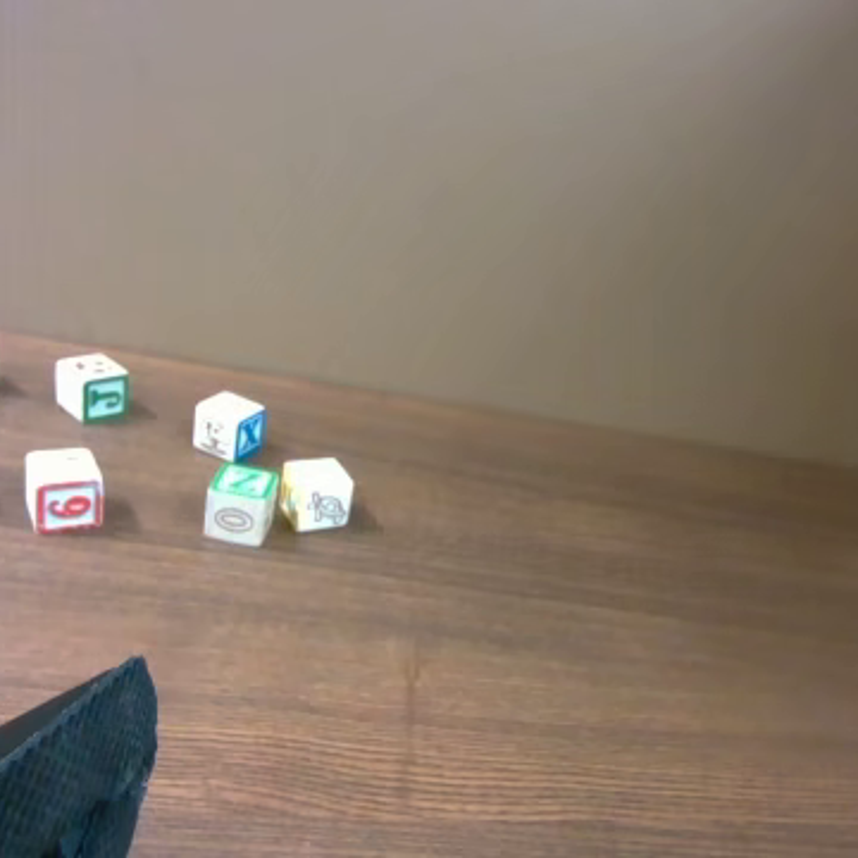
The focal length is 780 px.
Want the green-faced cube at <244, 487> farther from the image centre? Push it from which side, right or left?
right

From the camera's view, which way would the white cube at <318, 485> have to be slid to move it toward the gripper, left or right?
right

With sorted(objs, key=lambda o: -o.x), would the green-faced cube at <244, 487> appear after or before a detection at the image's centre column?
after

